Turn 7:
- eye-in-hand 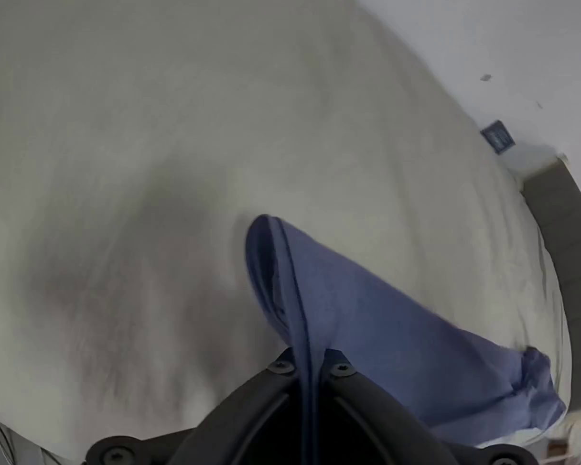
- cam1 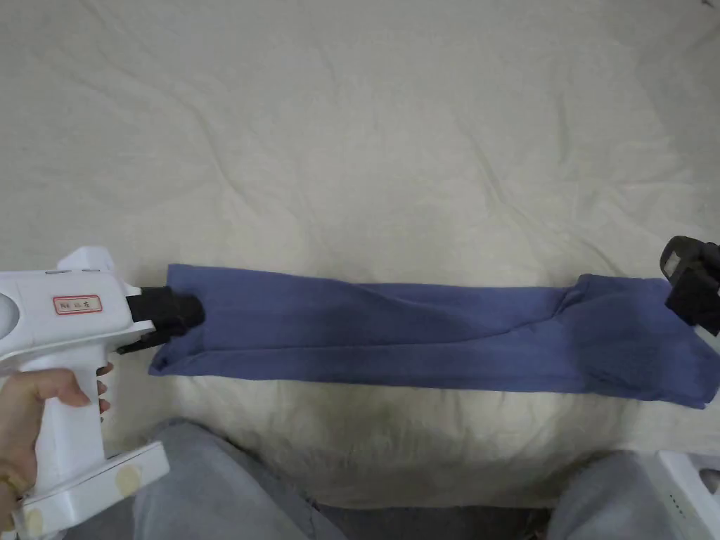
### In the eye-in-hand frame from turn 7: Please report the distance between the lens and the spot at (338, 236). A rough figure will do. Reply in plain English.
0.22 meters or so.

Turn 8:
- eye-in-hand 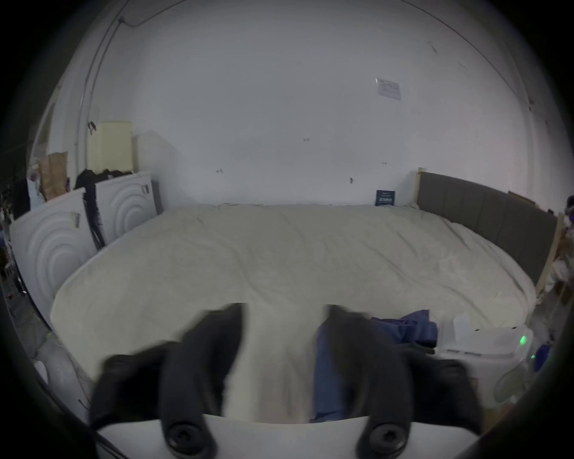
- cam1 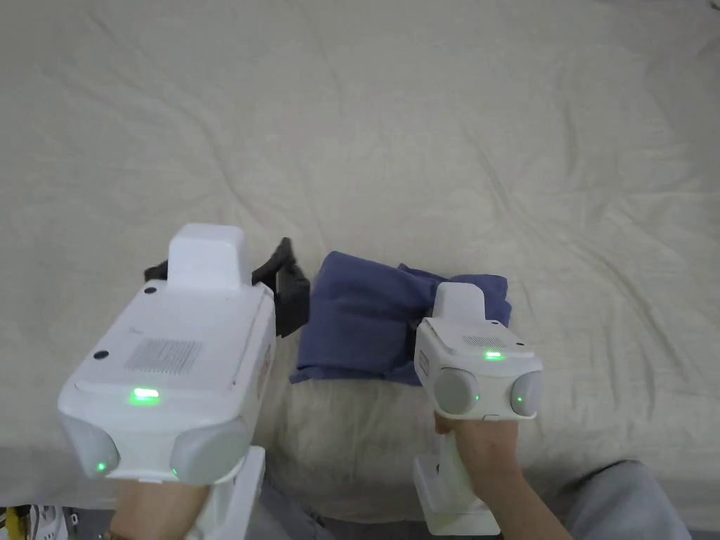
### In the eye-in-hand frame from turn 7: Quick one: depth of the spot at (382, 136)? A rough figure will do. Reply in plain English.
Looks like 0.32 meters.

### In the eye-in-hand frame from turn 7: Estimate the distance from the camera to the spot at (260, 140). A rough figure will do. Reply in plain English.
0.21 meters or so.

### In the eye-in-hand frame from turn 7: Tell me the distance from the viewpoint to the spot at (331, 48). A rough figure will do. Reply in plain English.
About 0.35 meters.

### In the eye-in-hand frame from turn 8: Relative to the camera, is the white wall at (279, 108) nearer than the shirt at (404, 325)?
No.

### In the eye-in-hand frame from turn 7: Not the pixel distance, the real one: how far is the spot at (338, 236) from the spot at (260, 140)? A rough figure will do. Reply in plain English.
I get 0.10 meters.

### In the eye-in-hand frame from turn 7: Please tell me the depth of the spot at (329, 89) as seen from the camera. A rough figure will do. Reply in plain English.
Somewhere near 0.29 meters.

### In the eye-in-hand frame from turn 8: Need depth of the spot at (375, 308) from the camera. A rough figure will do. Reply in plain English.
I'd estimate 0.32 meters.

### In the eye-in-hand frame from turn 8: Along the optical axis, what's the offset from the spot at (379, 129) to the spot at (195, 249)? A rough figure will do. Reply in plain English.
Roughly -0.47 meters.

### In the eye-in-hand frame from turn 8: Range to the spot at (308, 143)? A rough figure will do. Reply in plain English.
Approximately 1.09 meters.

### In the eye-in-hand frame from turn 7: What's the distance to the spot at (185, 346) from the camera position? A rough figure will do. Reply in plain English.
Its depth is about 0.13 meters.

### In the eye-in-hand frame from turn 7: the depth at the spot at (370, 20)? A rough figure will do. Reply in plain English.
Around 0.66 meters.

